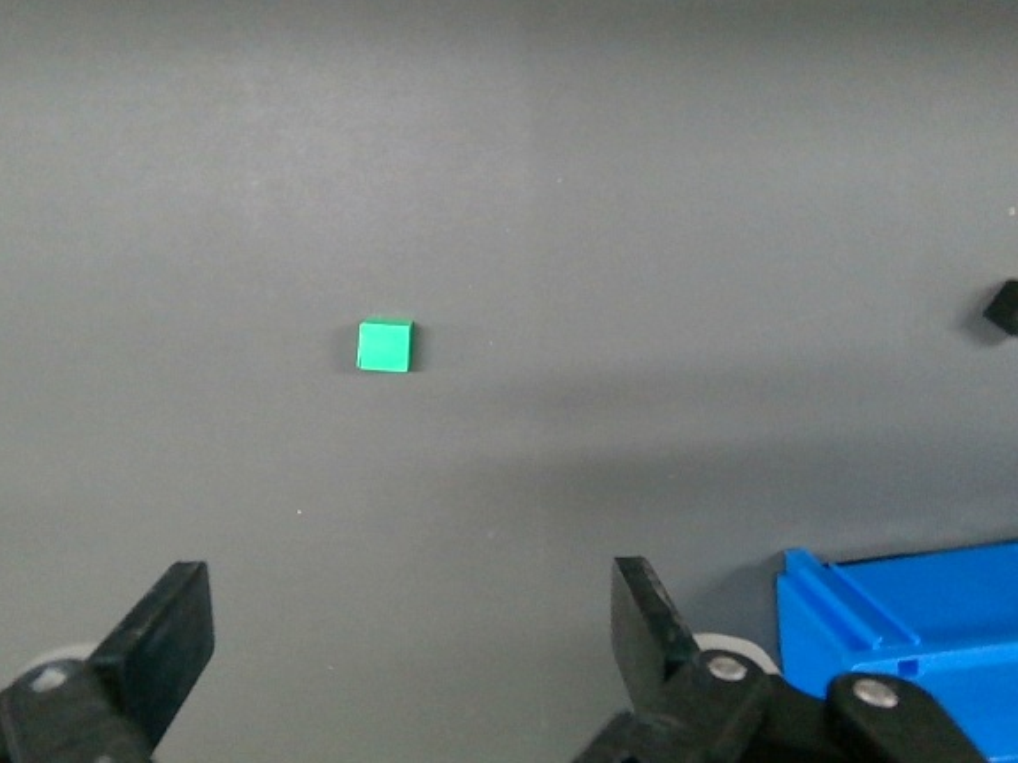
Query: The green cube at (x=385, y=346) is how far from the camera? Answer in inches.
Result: Roughly 21.0 inches.
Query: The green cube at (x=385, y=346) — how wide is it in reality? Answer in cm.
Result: Best guess: 4.4 centimeters.
